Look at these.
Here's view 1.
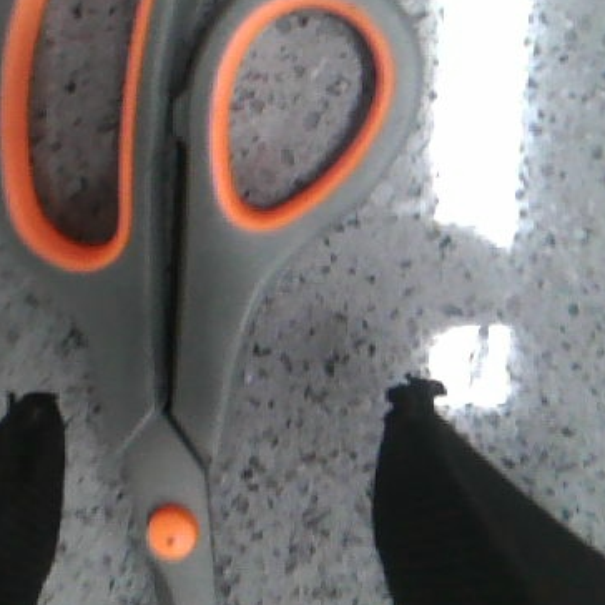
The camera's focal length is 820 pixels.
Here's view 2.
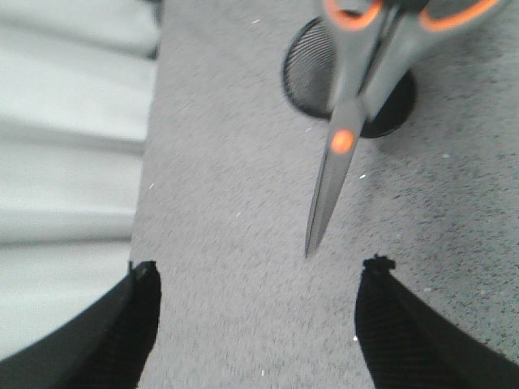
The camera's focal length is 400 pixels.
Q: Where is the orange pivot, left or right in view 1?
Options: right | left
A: left
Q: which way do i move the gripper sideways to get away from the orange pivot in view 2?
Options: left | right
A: left
